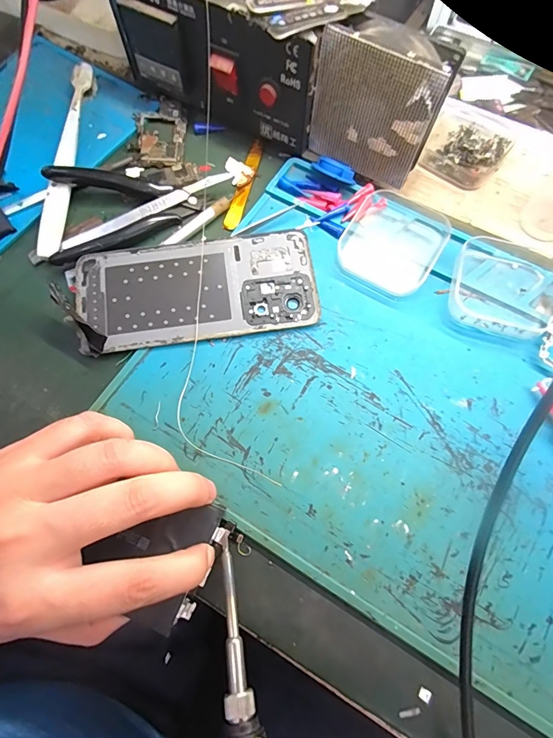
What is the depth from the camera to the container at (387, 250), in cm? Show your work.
Edges: (414, 202), (368, 286)
Physical size across the line of sight ≈ 6.6 cm
Size in the image = √((414 − 368)² + (286 − 202)²) = 96 px
Focal length ≈ 370 px
Depth = focal length × physical size ÷ size in the image = 370 × 6.6 ÷ 96 = 25.4 cm
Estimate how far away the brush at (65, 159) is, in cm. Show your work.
Edges: (85, 62), (45, 260)
Physical size across the line of sight ≈ 15.5 cm
Size in the image = √((85 − 45)² + (260 − 62)²) = 202 px
Depth = focal length × physical size ÷ size in the image = 370 × 15.5 ÷ 202 = 28.4 cm
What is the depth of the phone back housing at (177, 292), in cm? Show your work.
Edges: (65, 307), (313, 272)
Physical size across the line of sight ≈ 16.9 cm
Size in the image = √((313 − 65)² + (307 − 272)²) = 250 px
Depth = focal length × physical size ÷ size in the image = 370 × 16.9 ÷ 250 = 25.0 cm
